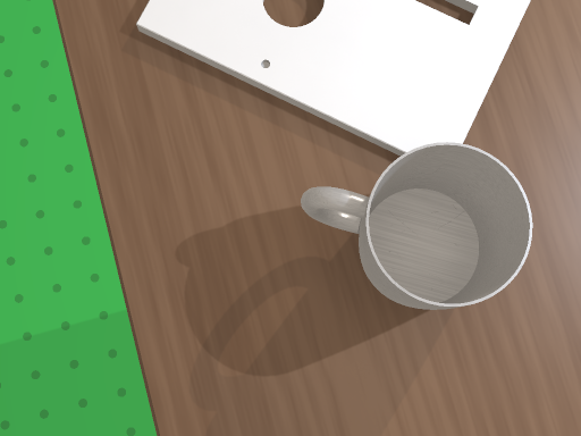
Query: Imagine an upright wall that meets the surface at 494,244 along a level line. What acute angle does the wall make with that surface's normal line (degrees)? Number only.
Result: 86
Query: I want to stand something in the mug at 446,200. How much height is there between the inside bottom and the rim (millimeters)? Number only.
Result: 77
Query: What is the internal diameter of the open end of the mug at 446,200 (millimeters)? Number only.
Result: 69
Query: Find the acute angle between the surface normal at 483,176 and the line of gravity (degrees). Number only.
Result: 89
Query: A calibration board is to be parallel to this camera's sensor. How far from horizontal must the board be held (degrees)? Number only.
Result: 9
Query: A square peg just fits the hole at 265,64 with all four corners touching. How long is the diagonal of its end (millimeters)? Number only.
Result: 5
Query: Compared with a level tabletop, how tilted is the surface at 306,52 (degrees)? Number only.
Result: 0
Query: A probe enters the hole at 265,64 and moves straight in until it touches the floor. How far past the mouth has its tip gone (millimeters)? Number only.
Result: 3
